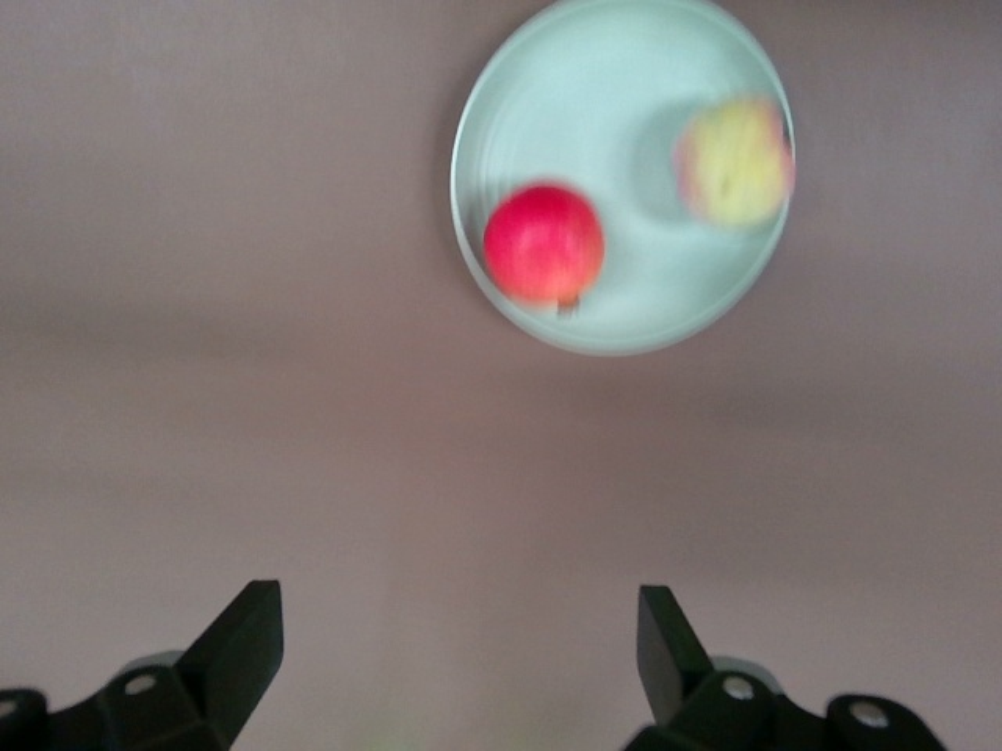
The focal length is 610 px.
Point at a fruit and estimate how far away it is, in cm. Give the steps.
Location: (544, 246)
Edge pixels: (537, 309), (551, 181)
Size in the image = sqrt((551 - 537)**2 + (309 - 181)**2) = 129 px
True size ~ 7.9 cm
Depth = focal length * true size / size in the image = 610 * 7.9 / 129 = 37.4 cm
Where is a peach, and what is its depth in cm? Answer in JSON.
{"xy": [731, 158], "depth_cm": 36.1}
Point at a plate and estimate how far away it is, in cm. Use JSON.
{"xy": [517, 96], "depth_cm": 39.1}
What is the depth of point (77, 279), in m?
0.438
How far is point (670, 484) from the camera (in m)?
0.508
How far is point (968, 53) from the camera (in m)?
0.392
